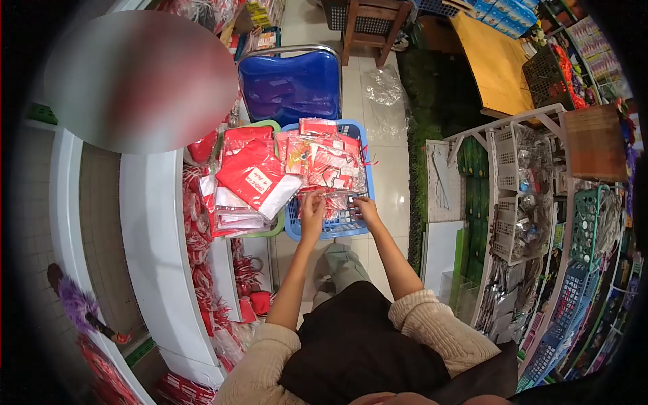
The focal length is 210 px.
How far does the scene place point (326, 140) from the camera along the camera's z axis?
69.6 cm

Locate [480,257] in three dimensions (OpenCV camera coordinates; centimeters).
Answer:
(101.2, 36.7, 112.4)

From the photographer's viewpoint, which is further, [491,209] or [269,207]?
[491,209]

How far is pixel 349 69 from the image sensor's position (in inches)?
50.37

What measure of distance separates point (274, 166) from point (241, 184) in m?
0.121

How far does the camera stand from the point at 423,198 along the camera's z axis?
127.6 cm

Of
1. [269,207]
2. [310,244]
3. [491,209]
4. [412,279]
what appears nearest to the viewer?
[412,279]

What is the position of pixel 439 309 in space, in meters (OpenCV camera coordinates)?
(0.199, 0.197, 0.315)

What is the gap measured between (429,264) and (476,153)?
30.29 inches

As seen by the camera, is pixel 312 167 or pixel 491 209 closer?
pixel 312 167

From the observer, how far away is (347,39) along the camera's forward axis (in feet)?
3.087

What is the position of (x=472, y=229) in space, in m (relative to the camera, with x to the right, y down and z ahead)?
(0.964, 0.173, 1.181)

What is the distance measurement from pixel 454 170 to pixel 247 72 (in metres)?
1.350

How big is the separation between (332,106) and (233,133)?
373 mm

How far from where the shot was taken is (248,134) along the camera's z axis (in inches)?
27.00

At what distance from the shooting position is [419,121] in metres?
1.255

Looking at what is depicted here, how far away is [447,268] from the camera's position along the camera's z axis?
1212mm

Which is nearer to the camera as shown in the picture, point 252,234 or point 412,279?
point 412,279

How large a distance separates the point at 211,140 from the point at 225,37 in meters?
0.525

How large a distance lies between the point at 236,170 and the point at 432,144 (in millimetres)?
1191

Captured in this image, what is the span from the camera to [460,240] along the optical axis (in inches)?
47.73

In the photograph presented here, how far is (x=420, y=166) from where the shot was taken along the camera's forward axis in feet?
4.137

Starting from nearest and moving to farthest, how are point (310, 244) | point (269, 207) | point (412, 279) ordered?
1. point (412, 279)
2. point (310, 244)
3. point (269, 207)
